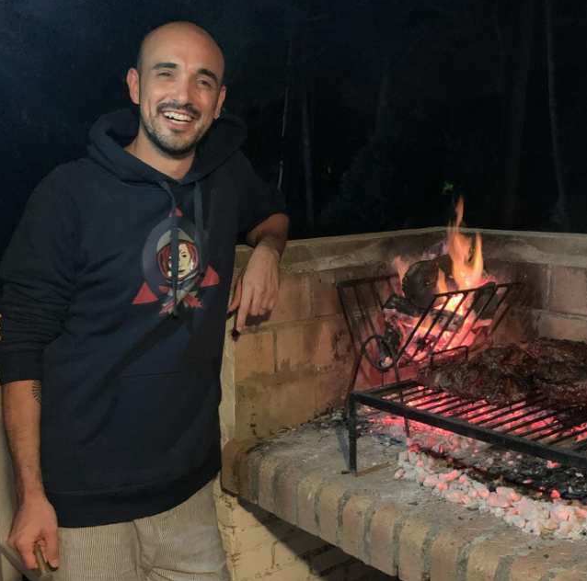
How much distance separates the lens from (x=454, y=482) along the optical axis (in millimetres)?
2587

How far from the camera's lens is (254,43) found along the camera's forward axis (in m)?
3.87

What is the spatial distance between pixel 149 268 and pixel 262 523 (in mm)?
1554

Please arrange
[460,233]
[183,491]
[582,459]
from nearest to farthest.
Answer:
[582,459], [183,491], [460,233]

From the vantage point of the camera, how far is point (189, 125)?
232 centimetres

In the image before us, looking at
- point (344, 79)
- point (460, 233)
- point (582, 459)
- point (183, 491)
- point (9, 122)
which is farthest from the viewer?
point (344, 79)

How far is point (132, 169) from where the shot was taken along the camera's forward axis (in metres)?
2.24

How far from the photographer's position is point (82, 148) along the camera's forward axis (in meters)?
3.15

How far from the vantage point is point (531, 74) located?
15.0ft

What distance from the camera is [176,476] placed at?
7.81 feet

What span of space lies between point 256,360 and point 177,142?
3.67 ft

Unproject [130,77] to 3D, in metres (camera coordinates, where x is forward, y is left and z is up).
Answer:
(2.42, 0.59, 0.76)

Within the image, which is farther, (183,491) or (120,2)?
(120,2)

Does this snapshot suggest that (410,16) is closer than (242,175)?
No

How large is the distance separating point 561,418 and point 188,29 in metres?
2.17

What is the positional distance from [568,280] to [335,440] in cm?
139

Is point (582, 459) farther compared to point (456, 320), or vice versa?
point (456, 320)

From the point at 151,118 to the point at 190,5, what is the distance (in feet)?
5.05

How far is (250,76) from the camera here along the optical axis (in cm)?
391

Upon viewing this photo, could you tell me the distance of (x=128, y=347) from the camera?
7.39 feet

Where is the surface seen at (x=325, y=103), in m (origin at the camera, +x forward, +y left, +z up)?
(4.36, -0.21, 1.21)

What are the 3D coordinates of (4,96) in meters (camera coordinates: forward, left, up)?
(2.91, 1.25, 0.84)

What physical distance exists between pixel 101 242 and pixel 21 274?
10.4 inches
